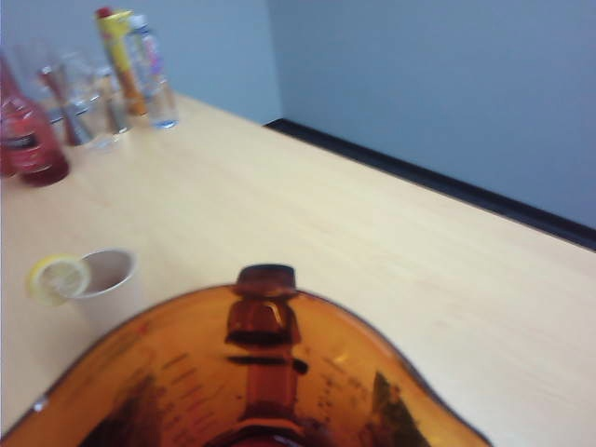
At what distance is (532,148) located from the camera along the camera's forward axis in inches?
60.19

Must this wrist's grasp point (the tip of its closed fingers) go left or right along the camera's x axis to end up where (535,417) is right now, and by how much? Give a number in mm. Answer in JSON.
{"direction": "right", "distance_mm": 214}

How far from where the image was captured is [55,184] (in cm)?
80.1

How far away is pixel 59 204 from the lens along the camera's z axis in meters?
0.740

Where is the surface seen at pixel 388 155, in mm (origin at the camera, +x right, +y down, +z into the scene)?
(438, -344, 2169)

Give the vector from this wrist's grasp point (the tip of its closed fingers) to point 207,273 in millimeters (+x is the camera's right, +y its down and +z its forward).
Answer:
(-119, 31, 468)

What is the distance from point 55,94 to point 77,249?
43.8 centimetres

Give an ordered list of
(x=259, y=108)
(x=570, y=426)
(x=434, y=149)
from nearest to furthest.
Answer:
(x=570, y=426)
(x=434, y=149)
(x=259, y=108)

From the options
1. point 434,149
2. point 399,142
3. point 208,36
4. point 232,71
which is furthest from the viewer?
point 232,71

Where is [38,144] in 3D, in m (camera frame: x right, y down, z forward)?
(-0.476, -0.139, 0.765)

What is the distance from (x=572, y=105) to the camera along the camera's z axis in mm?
1363

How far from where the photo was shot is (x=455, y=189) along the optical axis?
190.8 cm

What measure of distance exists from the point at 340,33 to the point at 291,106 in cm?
68.8

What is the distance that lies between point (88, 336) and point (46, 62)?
70.1cm

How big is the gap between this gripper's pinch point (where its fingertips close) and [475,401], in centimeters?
36.4

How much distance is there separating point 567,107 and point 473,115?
0.344m

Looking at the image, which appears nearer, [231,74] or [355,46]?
[355,46]

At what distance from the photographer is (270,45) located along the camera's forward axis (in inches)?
102.86

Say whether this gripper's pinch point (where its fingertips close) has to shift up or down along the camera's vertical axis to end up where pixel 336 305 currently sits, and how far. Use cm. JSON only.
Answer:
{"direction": "down", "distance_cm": 5.6}

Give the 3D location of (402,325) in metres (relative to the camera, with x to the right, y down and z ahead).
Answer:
(0.110, 0.114, 0.469)

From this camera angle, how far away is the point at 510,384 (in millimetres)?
403

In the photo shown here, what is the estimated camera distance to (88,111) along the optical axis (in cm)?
94.4

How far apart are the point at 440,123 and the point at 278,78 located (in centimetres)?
124.7

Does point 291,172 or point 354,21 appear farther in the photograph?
point 354,21

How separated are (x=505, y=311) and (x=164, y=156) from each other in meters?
0.681

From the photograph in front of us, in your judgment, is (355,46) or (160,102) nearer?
(160,102)

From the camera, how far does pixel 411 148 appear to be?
2.018 m
